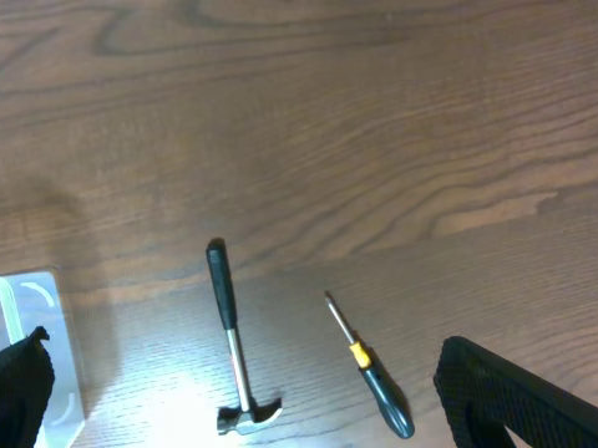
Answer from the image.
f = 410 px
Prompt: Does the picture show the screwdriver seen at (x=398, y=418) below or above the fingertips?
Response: below

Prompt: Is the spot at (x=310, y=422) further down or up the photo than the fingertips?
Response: down

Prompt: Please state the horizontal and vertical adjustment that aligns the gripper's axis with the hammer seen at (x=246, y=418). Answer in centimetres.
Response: right by 0.4cm, then down by 26.6cm

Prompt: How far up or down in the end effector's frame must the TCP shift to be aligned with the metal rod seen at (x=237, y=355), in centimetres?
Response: down by 21.2cm

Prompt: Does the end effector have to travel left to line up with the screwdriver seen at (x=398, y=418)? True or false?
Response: false

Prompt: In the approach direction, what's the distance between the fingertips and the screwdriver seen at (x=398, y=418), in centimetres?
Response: 19.5cm

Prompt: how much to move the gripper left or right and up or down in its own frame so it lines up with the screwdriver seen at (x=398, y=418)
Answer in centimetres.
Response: right by 14.6cm, then down by 25.2cm

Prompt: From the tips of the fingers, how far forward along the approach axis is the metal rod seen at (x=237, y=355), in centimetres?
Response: 23.5cm

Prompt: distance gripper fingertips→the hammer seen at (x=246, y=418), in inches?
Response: 13.2in

